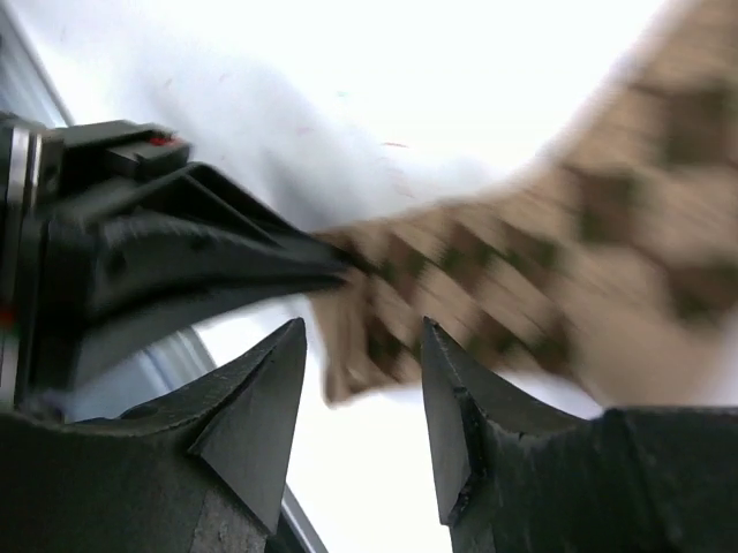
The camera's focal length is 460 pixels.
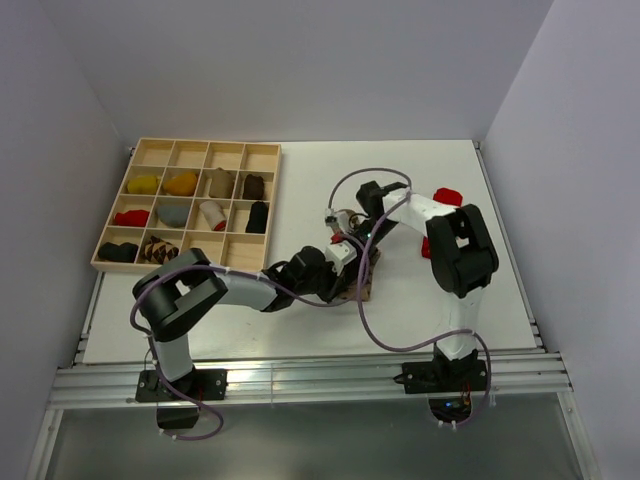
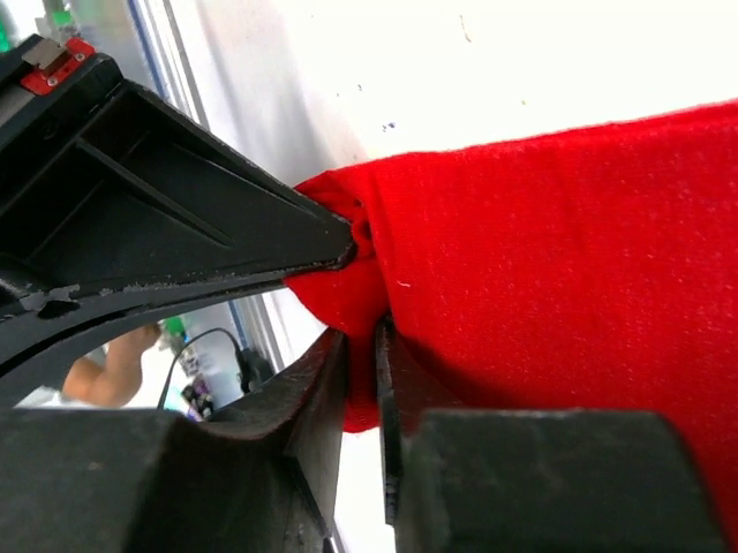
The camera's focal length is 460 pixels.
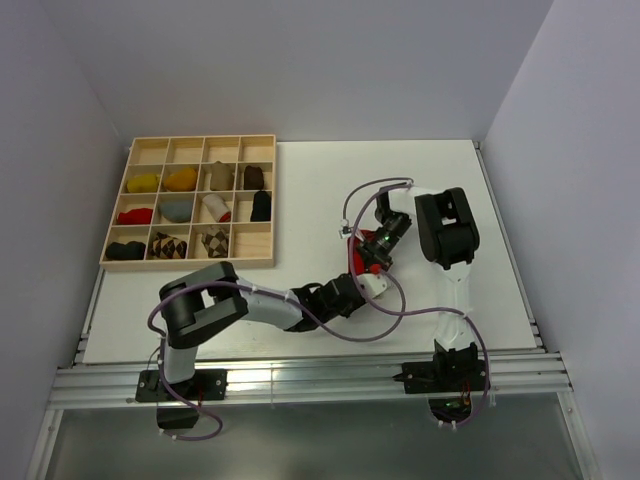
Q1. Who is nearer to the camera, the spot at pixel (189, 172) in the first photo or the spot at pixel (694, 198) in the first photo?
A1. The spot at pixel (694, 198) in the first photo is nearer.

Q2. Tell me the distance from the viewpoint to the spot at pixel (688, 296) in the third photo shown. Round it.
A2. It's about 7 centimeters away.

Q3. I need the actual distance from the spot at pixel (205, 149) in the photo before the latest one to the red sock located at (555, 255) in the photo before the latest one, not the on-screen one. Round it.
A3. Somewhere around 10 centimeters.

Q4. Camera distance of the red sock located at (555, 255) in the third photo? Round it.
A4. It's about 8 centimeters away.

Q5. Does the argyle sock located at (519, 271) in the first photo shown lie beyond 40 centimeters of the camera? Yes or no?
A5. No

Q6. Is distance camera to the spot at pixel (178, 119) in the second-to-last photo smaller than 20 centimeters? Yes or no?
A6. Yes

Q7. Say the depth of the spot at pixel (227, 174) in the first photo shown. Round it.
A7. About 25 centimeters.

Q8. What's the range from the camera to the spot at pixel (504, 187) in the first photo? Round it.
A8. 17 centimeters or so.

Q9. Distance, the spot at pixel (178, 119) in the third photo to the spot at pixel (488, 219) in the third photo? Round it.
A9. Approximately 9 centimeters.

